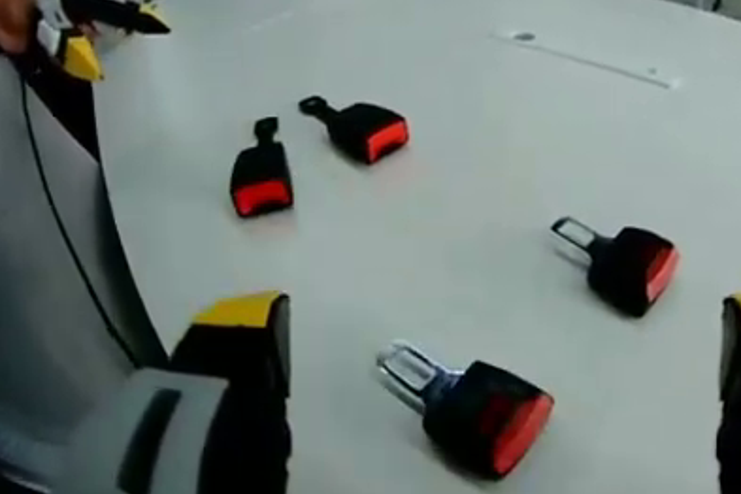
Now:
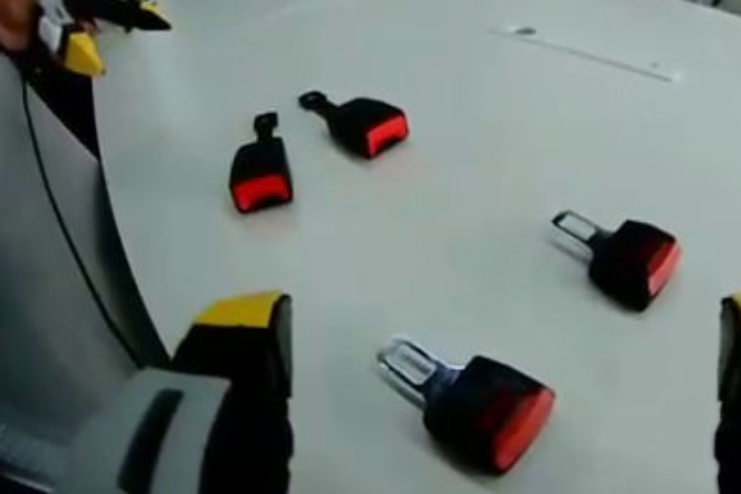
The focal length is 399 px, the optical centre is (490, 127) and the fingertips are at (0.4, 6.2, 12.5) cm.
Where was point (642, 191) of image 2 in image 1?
[640, 194]
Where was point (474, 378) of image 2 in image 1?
[472, 382]
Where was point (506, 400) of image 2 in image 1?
[504, 405]
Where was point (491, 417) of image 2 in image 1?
[490, 422]
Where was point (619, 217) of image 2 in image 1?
[617, 224]
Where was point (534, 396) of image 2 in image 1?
[532, 401]
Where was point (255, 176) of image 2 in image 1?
[256, 180]
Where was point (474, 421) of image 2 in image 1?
[474, 425]
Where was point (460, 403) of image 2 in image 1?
[458, 407]
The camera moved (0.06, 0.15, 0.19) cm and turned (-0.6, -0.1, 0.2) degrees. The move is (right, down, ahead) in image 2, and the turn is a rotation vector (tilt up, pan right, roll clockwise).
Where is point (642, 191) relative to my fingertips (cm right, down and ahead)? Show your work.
Same point in image 1: (640, 194)
Lens distortion: small
With the camera's turn undone = (640, 194) rotated by (0.6, 0.1, -0.2) degrees = (641, 189)
Parallax in y = 189 - 191 = -2 px, too small to triangulate
Estimated depth: about 30.9 cm
Right of the camera: about 12.5 cm
Down from the camera: about 5.3 cm
From the fingertips = (right, down, depth) - fingertips = (12.5, 5.3, 30.9) - (0.4, 6.2, 12.5) = (12.1, -0.9, 18.4) cm
Is that point where the fingertips would close? no
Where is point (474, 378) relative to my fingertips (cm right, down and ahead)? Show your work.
Same point in image 1: (472, 382)
Lens distortion: too large to triangulate
Estimated depth: about 15.0 cm
Right of the camera: about -0.7 cm
Down from the camera: about 11.0 cm
From the fingertips = (right, down, depth) - fingertips = (-0.7, 11.0, 15.0) - (0.4, 6.2, 12.5) = (-1.1, 4.8, 2.5) cm
Is that point where the fingertips would close? no
